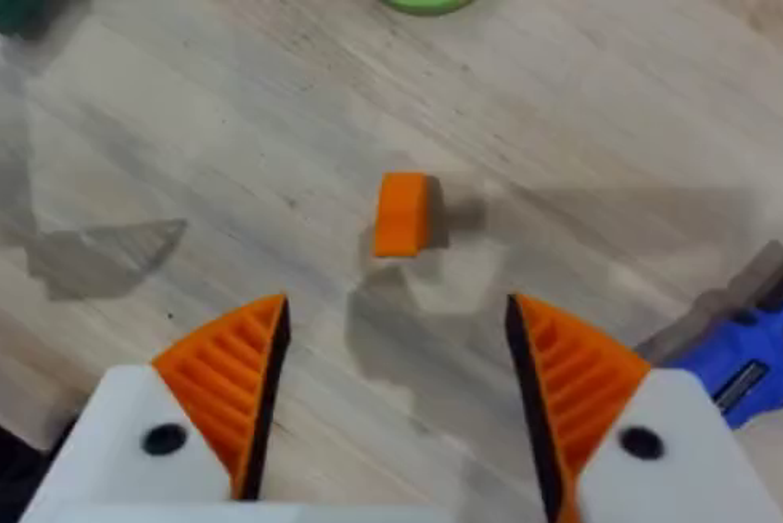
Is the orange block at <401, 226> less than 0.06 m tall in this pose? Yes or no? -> No.
